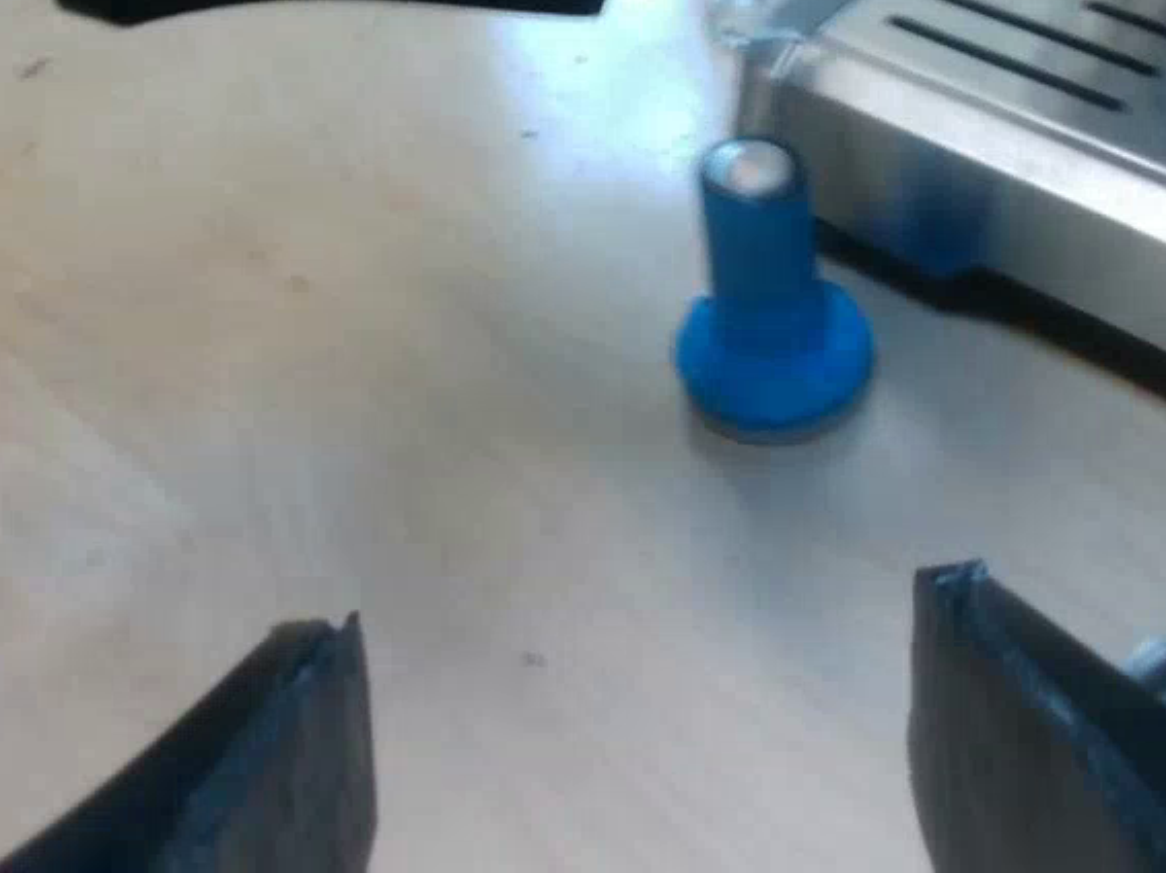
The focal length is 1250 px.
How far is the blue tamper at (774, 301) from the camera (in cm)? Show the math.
Real size ~ 7.1 cm
Opposite edges: (774, 143), (774, 433)
Size in the image = 433 - 143 = 290 px
Depth = focal length * real size / size in the image = 1250 * 7.1 / 290 = 30.6 cm
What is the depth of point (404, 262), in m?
0.384
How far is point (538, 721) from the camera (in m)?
0.280
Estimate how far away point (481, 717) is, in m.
0.283
